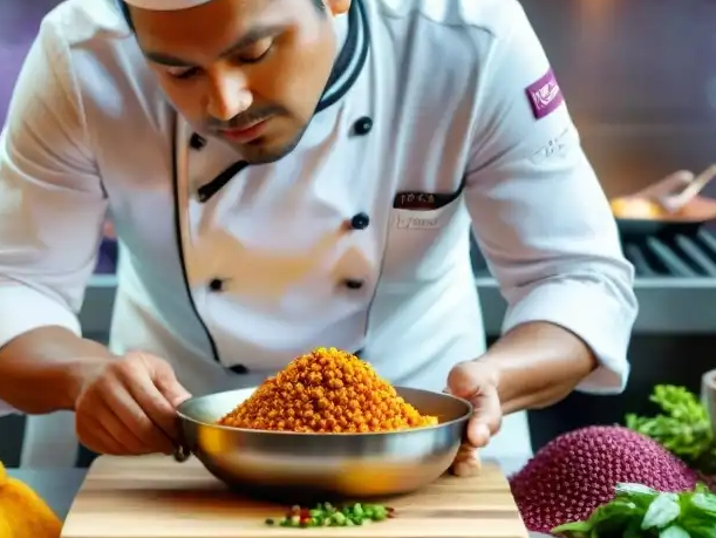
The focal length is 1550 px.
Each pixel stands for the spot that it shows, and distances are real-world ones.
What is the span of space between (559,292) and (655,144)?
1578mm

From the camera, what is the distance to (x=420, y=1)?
6.59 feet

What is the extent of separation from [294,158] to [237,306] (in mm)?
228

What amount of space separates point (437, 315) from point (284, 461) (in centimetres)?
83

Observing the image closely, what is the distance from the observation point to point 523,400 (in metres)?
1.78

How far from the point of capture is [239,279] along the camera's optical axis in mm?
2042

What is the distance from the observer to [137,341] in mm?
2257

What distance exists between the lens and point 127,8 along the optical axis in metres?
1.72

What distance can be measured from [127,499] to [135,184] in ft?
2.00

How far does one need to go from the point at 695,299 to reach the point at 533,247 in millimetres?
930

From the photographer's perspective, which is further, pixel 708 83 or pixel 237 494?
pixel 708 83

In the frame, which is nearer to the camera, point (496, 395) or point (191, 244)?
point (496, 395)

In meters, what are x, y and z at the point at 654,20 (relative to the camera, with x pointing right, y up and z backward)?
(0.64, 0.54, -3.35)

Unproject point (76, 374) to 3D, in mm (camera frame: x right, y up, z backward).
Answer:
(-314, -118, -1730)

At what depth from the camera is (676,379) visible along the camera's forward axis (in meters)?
2.89

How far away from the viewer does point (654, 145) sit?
3390 millimetres

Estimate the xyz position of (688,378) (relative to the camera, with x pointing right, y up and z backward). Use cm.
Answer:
(61, -20, -288)

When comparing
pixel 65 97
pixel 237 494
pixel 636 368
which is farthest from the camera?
pixel 636 368

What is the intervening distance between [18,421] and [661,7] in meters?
1.61

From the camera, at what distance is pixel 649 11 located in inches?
132

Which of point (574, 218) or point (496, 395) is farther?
point (574, 218)

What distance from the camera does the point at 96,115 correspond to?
76.5 inches

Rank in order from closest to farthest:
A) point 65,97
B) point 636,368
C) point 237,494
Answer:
point 237,494
point 65,97
point 636,368
